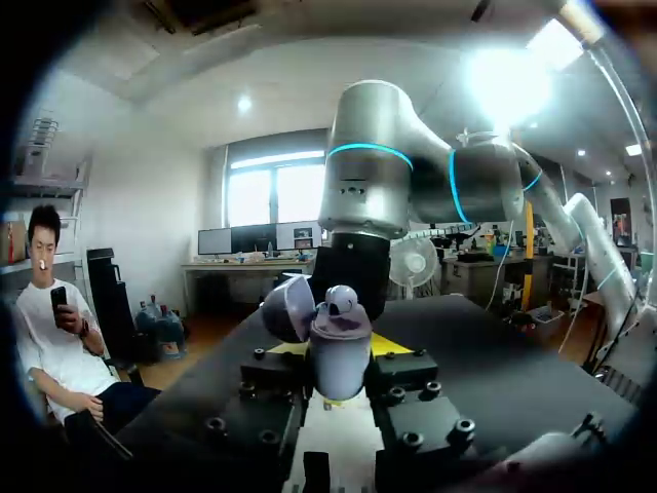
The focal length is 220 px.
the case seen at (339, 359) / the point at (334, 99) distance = 8.7 feet.
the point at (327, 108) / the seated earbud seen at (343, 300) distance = 9.1 feet.
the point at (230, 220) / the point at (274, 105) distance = 5.9 feet.
